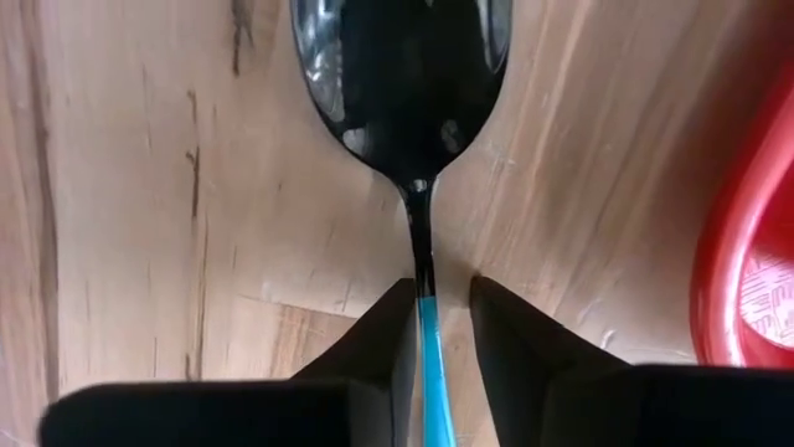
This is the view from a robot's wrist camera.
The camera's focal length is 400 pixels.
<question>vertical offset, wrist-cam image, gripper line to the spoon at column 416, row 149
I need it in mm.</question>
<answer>40 millimeters up.</answer>
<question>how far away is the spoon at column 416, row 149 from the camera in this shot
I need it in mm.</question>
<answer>Around 89 millimeters.</answer>
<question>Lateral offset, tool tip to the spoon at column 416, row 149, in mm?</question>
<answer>8 millimeters to the left.</answer>
